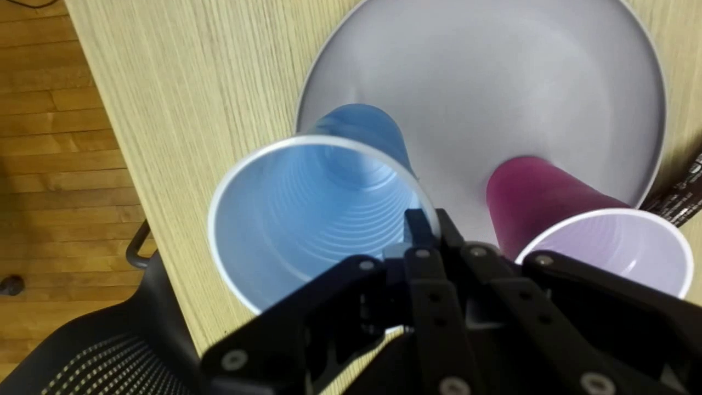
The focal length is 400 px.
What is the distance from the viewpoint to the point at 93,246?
4.144 ft

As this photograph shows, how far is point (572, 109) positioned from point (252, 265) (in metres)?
0.251

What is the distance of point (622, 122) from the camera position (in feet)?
0.946

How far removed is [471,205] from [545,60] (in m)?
0.118

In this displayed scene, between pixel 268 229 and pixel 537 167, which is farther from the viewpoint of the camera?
pixel 537 167

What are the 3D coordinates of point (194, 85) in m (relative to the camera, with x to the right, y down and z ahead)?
(-0.124, -0.087, 0.313)

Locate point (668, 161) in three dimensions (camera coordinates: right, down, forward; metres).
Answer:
(0.237, -0.027, 0.303)

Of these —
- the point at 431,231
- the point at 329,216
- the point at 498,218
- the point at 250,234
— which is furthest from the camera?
the point at 498,218

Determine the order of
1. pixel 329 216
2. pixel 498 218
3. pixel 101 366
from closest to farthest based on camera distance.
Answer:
1. pixel 329 216
2. pixel 498 218
3. pixel 101 366

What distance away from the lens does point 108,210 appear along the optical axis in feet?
3.937

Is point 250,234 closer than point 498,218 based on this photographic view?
Yes

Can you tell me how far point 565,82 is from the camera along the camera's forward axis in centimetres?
28.2

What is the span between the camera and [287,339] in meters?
0.091

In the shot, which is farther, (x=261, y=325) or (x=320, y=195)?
(x=320, y=195)

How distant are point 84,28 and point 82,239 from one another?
1.177 meters

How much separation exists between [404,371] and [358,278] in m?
0.034

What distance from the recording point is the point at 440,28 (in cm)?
27.6

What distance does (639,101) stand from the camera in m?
0.280

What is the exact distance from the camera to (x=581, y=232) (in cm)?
24.7

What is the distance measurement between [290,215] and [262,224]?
26mm

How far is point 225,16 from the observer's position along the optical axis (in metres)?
0.290

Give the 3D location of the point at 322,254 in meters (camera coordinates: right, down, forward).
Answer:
(-0.016, 0.029, 0.204)

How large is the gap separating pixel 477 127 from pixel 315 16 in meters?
0.142
